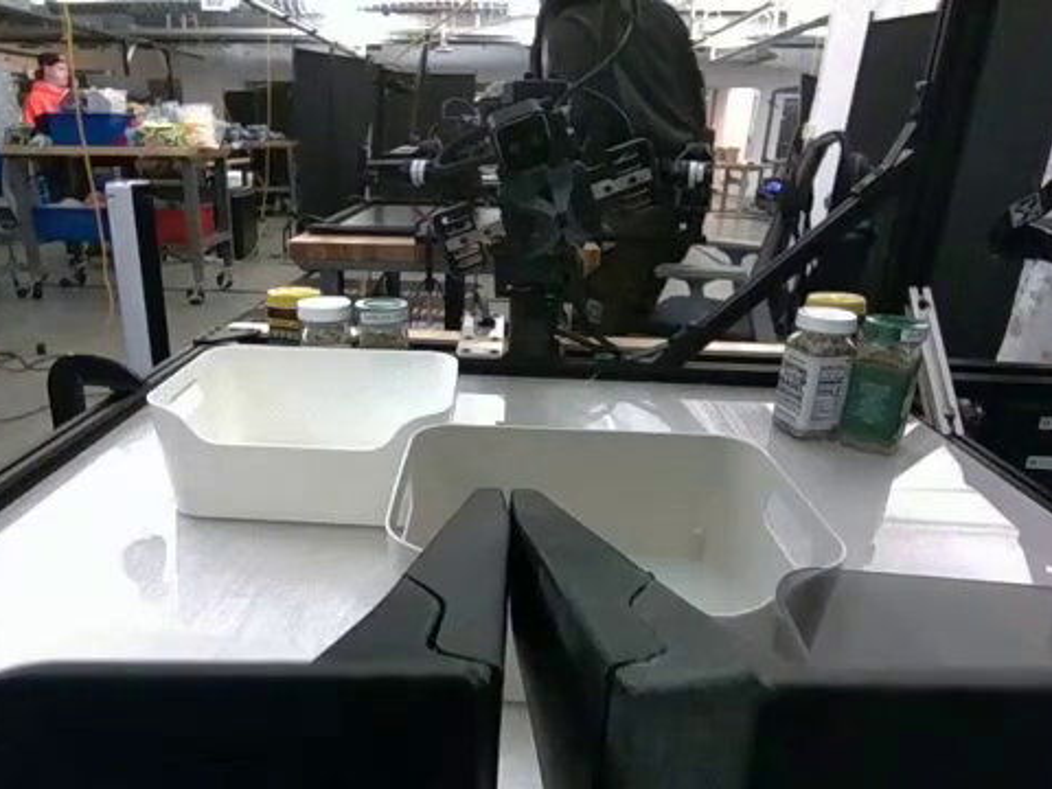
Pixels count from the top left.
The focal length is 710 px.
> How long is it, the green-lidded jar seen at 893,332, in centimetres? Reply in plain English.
Measured along its longest side, the green-lidded jar seen at 893,332 is about 10.9 cm.
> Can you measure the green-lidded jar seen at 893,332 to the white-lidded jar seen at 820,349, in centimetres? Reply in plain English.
Taking depth into account, the green-lidded jar seen at 893,332 and the white-lidded jar seen at 820,349 are 5.3 cm apart.
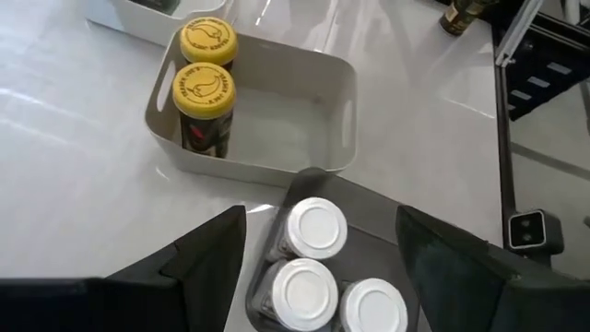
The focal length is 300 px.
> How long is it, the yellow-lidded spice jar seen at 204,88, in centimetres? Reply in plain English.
Measured along its longest side, the yellow-lidded spice jar seen at 204,88 is about 8.5 cm.
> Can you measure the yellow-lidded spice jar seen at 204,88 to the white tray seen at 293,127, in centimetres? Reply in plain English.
Taking depth into account, the yellow-lidded spice jar seen at 204,88 and the white tray seen at 293,127 are 15.1 cm apart.
